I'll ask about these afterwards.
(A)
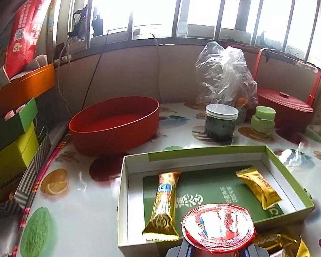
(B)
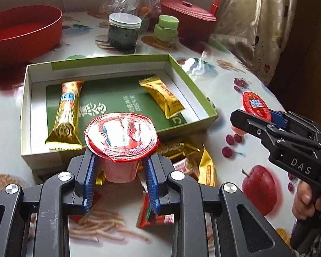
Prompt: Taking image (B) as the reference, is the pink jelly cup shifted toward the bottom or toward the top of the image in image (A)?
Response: Toward the bottom

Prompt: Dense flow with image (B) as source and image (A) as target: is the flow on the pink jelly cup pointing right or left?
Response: Right

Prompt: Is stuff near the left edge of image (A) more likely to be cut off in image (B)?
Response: Yes

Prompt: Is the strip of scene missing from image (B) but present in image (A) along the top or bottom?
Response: Top

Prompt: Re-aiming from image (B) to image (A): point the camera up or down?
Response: Up

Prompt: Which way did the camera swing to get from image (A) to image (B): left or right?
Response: Right

